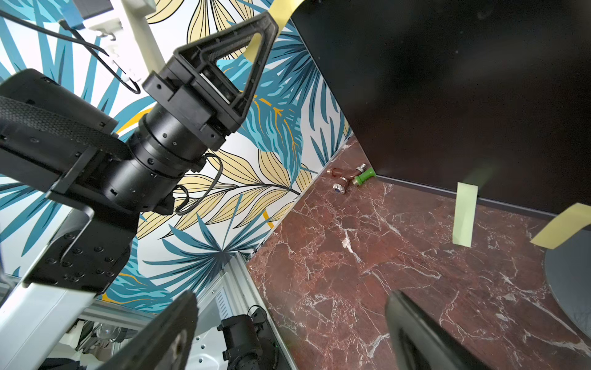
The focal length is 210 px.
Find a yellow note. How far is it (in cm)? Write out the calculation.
Location: (466, 195)
Endpoints: (461, 244), (468, 184)
Size in the image = sqrt((468 - 461)**2 + (244 - 184)**2) = 60 px
True size ~ 7.0 cm
Depth = focal length * true size / size in the image = 210 * 7.0 / 60 = 24.5 cm
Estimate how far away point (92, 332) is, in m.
0.86
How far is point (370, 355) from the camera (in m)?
0.37
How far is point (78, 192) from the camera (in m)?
0.18
